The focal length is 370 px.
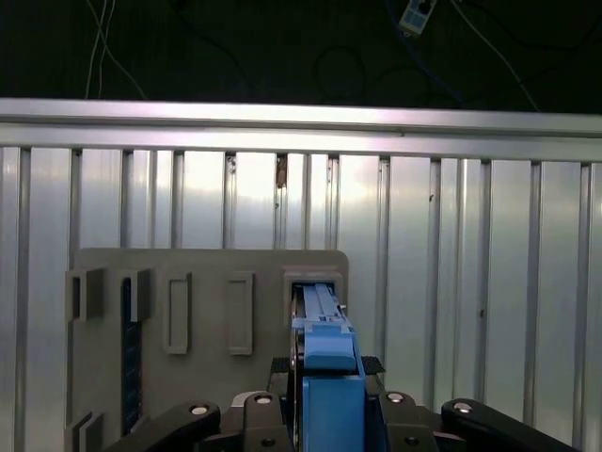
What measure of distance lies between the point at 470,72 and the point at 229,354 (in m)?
1.17

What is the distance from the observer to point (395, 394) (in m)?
0.12

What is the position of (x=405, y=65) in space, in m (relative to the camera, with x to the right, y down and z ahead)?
(0.323, -0.496, 1.118)

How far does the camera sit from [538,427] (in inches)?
11.40

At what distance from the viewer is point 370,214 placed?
29.1cm

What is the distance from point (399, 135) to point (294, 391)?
219mm

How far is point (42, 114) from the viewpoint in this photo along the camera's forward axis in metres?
0.29

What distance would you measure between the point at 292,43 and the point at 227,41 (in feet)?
0.64

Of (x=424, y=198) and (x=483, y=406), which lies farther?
(x=424, y=198)

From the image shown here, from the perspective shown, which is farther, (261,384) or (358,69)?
(358,69)

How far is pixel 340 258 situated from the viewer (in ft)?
0.93

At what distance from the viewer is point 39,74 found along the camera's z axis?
3.700ft

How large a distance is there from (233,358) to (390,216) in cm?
16.1

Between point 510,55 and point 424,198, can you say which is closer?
point 424,198

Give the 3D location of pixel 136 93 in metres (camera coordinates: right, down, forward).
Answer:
(-0.493, -0.415, 1.129)

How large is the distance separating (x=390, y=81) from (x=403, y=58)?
7.9cm

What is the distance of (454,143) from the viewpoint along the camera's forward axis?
0.952 ft

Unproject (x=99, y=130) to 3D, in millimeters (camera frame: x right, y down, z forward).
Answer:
(-156, -78, 289)

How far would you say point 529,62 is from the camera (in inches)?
44.12

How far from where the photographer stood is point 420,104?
1.12 meters

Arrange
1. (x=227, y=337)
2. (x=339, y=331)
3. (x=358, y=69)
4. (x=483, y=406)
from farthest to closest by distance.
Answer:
(x=358, y=69) > (x=227, y=337) > (x=339, y=331) > (x=483, y=406)

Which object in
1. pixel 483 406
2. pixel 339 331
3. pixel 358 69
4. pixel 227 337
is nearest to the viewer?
pixel 483 406

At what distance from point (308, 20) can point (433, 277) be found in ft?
3.48
